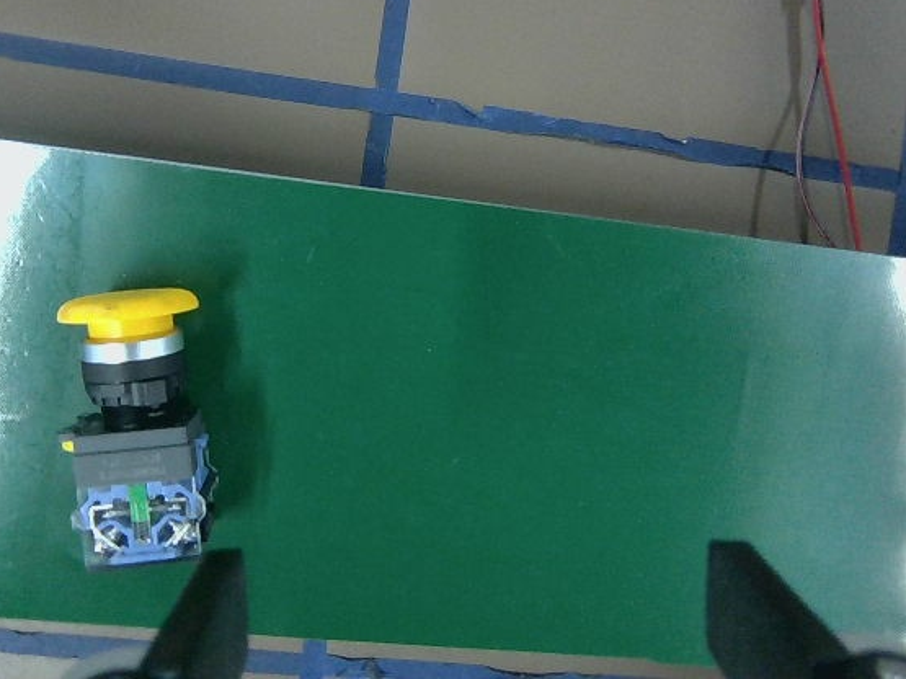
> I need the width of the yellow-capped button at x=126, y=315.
1.5 centimetres
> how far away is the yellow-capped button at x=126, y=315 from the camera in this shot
22.3 centimetres
